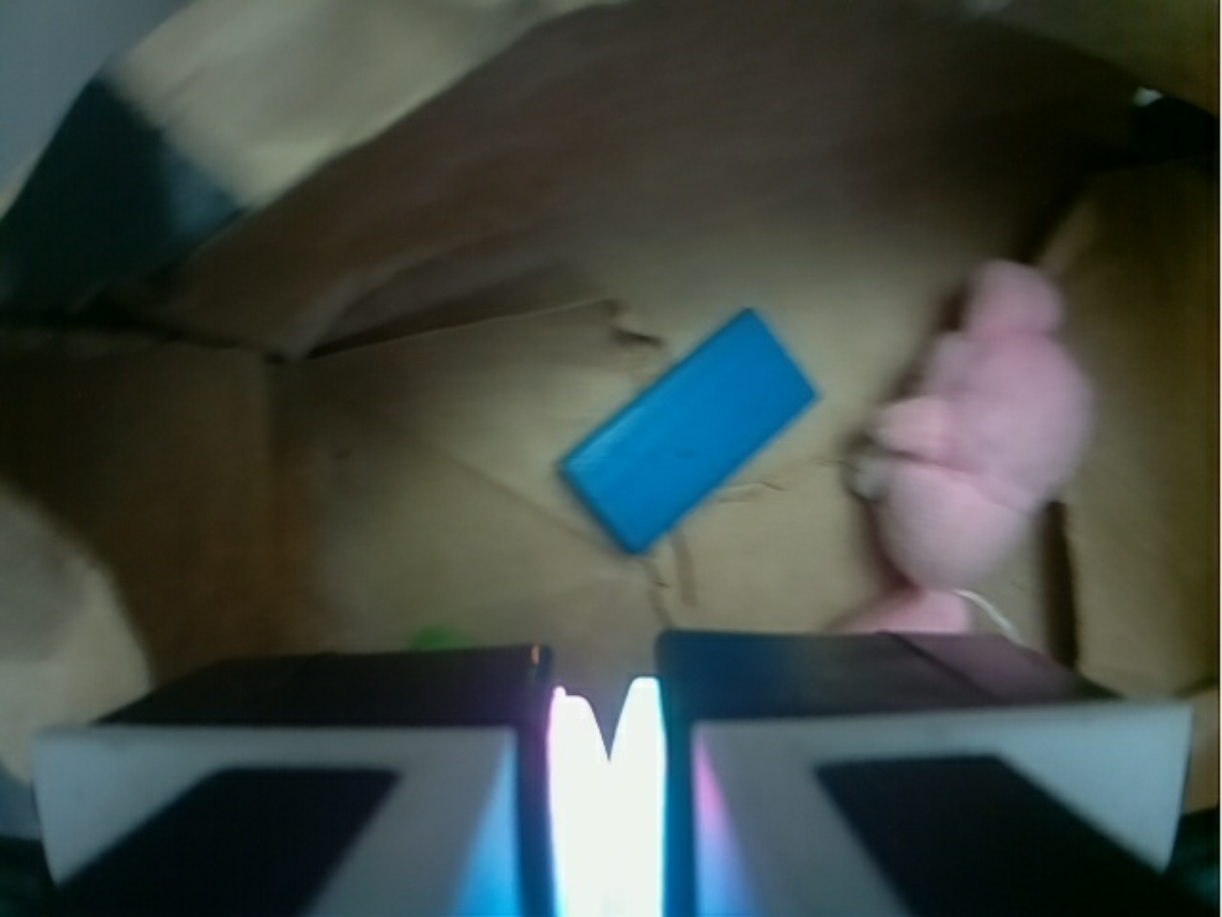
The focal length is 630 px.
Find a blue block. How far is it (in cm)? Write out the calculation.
Pixel: (694, 428)
Edge pixels: (593, 513), (784, 351)
Apparent size = sqrt((784 - 593)^2 + (513 - 351)^2) = 250 px
Physical size ≈ 6.2 cm
Depth = focal length * physical size / apparent size = 630 * 6.2 / 250 = 15.6 cm
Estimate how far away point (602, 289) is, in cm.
17.1
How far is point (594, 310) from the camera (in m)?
0.172
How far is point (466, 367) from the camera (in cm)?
17.4
